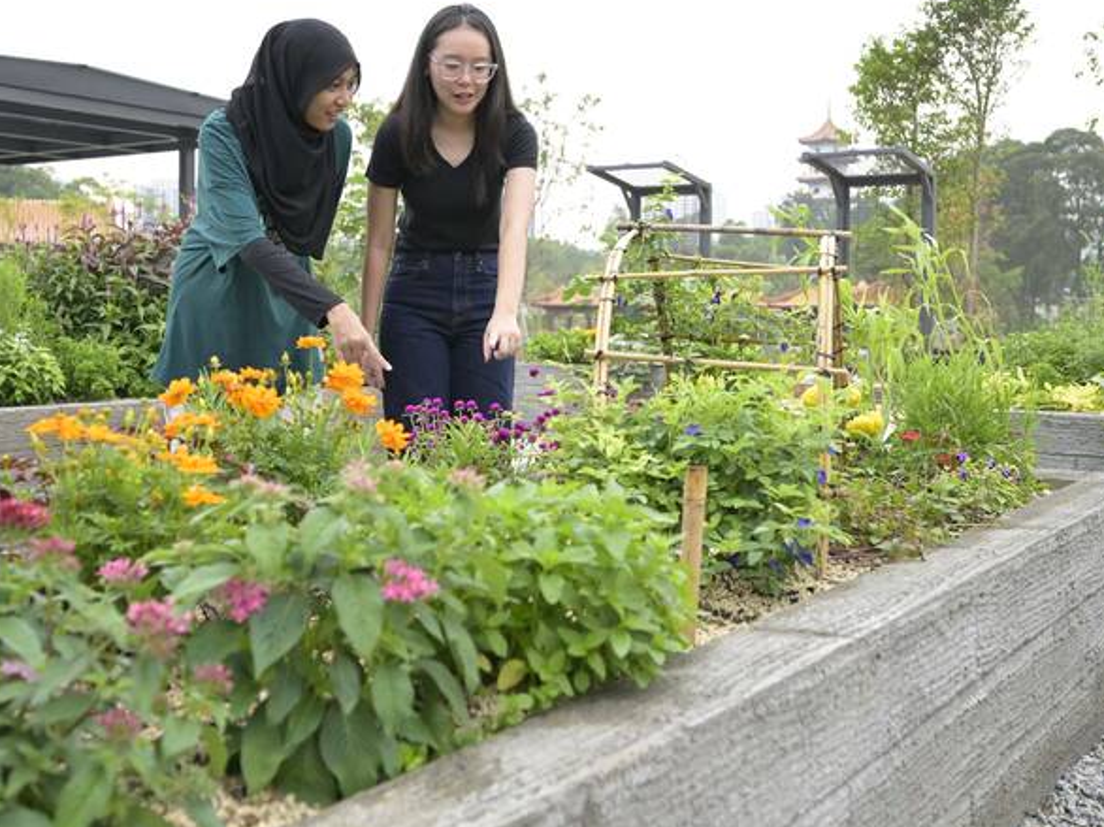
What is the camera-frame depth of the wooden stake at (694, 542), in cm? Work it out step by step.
Edge pixels: (705, 465), (695, 604)
True span parallel to the image plane ≈ 23.3 cm
Span in the image = √((705 - 695)² + (604 - 465)²) = 139 px
Focal length ≈ 1210 px
Depth = focal length · true span / span in the image = 1210 · 23.3 / 139 = 202.8 cm
